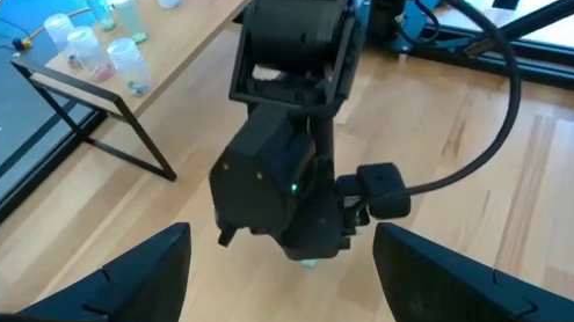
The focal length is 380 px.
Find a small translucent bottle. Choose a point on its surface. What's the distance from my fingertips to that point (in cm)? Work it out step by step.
Where the fingertips would meet: at (281, 245), depth: about 11.0 cm
Small translucent bottle: at (125, 56), depth: about 41.4 cm
Ahead = object depth - fingertip depth = 41.4 - 11.0 = 30.4 cm
Right of the fingertips: about -14.4 cm
Down from the fingertips: about -15.6 cm
Total distance = sqrt(ahead^2 + right^2 + down^2) = sqrt(30.4^2 + (-14.4)^2 + (-15.6)^2) = 37.1 cm
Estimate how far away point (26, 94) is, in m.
2.250
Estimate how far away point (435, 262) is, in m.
0.077
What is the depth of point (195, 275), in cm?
46.9
